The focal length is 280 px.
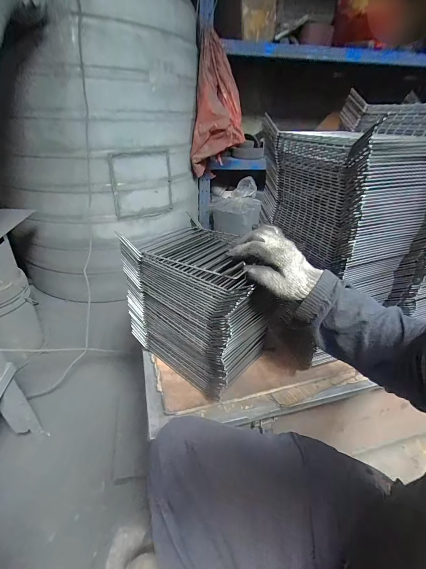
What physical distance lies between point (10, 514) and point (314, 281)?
1015 mm

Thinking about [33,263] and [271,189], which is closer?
[271,189]

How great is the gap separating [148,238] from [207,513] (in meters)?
1.266

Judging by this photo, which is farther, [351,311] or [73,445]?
[73,445]

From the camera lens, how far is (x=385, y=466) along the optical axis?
3.099 ft

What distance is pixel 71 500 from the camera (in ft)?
2.713

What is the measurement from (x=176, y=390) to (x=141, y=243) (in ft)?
3.328

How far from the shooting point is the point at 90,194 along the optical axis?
1256 mm

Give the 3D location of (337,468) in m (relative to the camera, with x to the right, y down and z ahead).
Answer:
(0.195, 0.287, 0.431)

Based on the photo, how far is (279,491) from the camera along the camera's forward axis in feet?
1.306

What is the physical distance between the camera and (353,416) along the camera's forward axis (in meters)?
0.744

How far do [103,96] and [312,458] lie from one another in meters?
1.399

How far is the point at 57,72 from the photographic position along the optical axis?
1034 mm

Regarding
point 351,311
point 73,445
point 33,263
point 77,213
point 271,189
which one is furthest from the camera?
point 33,263

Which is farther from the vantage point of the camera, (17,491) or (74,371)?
(74,371)

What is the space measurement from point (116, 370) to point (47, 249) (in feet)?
2.585

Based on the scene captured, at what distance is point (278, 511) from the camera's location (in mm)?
384

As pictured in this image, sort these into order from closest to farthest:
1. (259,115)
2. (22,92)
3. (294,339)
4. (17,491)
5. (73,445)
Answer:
(294,339) → (17,491) → (73,445) → (22,92) → (259,115)

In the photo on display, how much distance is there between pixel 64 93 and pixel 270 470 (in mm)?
1397

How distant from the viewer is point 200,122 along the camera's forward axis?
1.375 m

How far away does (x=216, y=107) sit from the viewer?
1.332 meters

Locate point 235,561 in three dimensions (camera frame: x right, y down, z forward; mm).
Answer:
(30, 365, 365)

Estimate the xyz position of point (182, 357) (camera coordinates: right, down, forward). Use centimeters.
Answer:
(-6.6, 15.8, 60.0)
